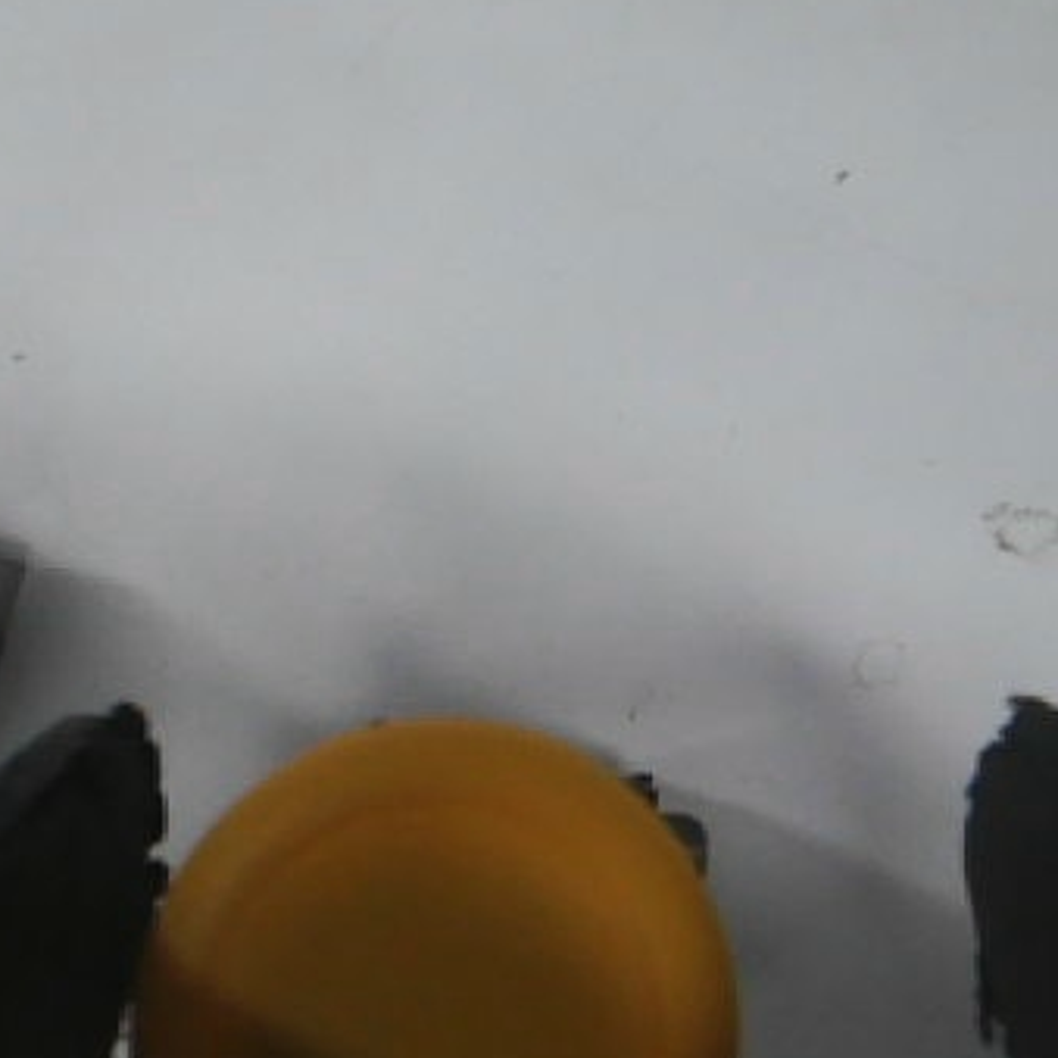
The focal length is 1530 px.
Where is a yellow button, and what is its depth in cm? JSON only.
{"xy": [432, 1053], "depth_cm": 9.8}
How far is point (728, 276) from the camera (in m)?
0.187
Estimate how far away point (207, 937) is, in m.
0.100
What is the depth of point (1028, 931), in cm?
11.5
